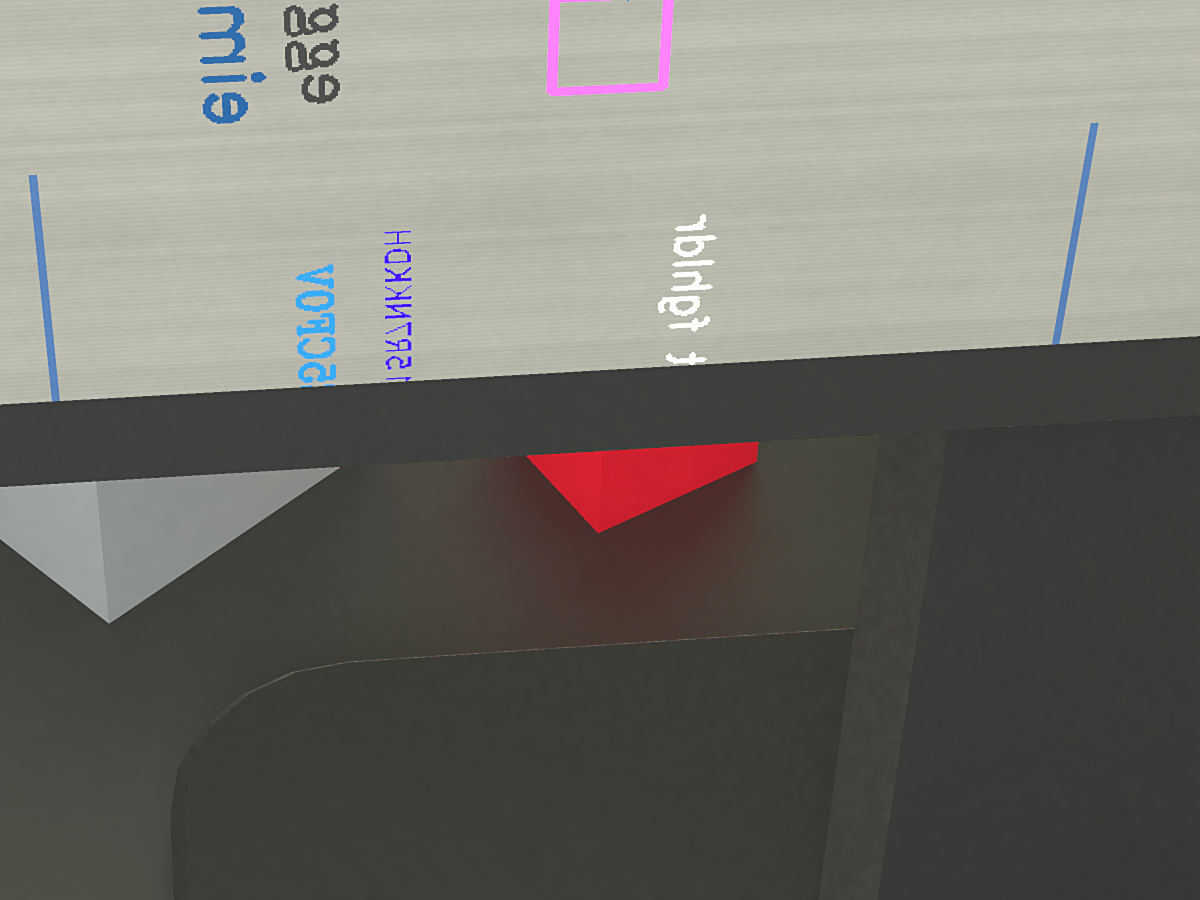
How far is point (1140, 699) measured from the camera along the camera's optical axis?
1.215 ft

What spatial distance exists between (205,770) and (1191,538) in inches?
6.06

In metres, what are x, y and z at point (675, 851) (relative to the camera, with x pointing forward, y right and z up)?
(0.441, 0.010, -0.053)

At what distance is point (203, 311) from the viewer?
0.30 metres

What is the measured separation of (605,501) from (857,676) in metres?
0.11

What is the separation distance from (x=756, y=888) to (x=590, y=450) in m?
0.13

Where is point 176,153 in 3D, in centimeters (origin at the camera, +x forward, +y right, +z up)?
(28.8, -3.7, 2.6)

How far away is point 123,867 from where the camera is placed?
0.45m

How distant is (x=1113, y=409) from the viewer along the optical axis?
1.065 ft

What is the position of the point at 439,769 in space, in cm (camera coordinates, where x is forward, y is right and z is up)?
(45.0, -2.2, -4.3)

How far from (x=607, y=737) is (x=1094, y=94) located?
0.18 metres

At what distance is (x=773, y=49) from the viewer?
28.8 centimetres

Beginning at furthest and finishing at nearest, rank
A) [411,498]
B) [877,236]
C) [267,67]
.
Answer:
[411,498]
[877,236]
[267,67]

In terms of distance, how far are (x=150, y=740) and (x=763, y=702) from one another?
0.09 meters

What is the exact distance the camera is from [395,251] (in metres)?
0.30

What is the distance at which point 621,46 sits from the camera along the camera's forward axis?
0.29 m

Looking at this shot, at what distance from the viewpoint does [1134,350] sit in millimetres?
320

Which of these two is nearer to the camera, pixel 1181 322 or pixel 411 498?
pixel 1181 322

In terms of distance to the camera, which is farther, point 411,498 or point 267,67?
point 411,498

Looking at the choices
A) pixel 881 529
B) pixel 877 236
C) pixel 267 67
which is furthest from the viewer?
pixel 881 529

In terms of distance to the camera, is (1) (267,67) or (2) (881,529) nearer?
(1) (267,67)

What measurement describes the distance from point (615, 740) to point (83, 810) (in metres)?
0.07

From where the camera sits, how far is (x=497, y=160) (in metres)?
0.29
